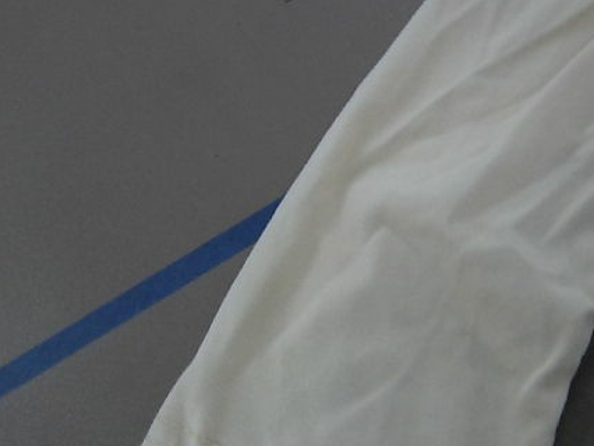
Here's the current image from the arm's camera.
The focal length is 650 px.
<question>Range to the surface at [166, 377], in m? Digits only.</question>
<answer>0.205</answer>
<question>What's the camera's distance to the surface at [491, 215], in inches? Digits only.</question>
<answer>7.2</answer>
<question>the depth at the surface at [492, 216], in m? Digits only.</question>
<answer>0.183</answer>
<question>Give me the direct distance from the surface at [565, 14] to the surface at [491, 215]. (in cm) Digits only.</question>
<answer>8.0</answer>
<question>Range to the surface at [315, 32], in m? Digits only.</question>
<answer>0.242</answer>
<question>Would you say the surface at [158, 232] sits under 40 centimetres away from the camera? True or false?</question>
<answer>True</answer>
